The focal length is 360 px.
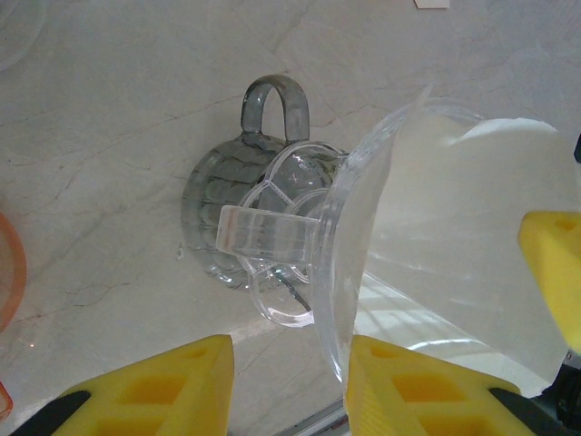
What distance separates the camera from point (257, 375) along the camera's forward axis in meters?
0.274

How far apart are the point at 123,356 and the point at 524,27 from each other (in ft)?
1.763

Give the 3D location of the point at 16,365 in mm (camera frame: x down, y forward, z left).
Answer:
(85, 204, 155)

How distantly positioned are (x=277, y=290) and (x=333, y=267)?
83 mm

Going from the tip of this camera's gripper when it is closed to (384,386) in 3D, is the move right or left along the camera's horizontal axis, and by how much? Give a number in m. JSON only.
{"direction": "right", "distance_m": 0.017}

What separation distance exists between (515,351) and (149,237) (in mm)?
208

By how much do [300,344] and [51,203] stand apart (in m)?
0.204

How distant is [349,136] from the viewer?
1.008 feet

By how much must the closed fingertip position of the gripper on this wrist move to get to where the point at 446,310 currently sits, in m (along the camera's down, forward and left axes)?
(0.001, 0.050, -0.064)

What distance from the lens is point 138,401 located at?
0.068 meters

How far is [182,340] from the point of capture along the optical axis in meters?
0.247

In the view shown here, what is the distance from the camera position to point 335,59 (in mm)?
298

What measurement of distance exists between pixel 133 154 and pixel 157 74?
56 millimetres

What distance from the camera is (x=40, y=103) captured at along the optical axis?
0.205m

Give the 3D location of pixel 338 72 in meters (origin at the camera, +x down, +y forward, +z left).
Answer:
(-0.124, 0.300, -0.045)

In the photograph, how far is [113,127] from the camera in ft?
0.733

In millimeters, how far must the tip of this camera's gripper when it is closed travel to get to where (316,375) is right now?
229

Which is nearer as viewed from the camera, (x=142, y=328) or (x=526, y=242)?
(x=526, y=242)

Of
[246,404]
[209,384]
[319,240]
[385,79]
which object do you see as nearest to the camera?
[209,384]

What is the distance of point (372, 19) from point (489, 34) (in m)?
0.169

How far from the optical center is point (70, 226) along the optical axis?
21.4 centimetres

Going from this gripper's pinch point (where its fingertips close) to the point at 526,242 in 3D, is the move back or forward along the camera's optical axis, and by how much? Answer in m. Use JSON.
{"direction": "forward", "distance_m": 0.022}

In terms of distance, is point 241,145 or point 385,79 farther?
point 385,79

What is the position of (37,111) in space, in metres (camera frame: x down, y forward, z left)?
(-0.063, 0.205, 0.144)

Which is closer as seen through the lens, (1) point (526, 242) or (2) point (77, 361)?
(1) point (526, 242)

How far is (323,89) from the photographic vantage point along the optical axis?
0.294 metres

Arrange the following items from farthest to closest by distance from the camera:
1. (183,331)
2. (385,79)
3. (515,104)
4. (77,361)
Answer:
(515,104)
(385,79)
(183,331)
(77,361)
